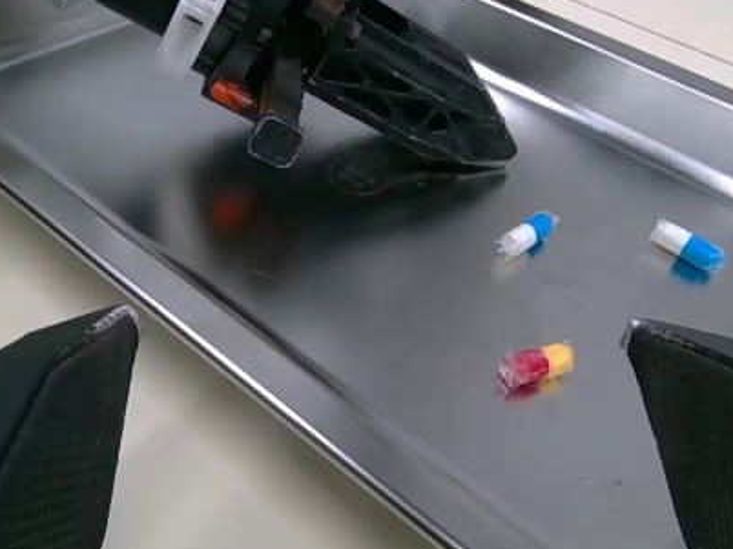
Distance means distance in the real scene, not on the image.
The estimated distance from the spot at pixel [272, 535] to the spot at pixel [484, 121] is 14.6 cm.
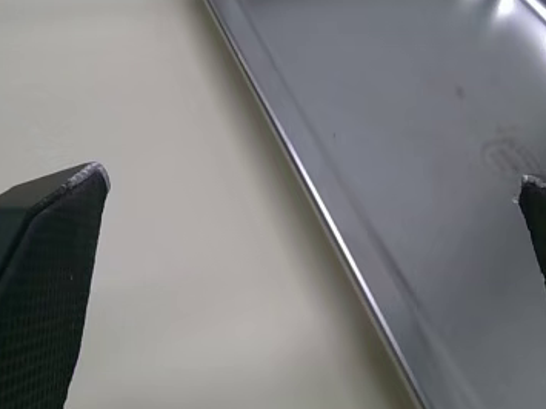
The estimated distance from the spot at pixel [416, 236] to the spot at pixel [60, 360] is 13.7 cm.
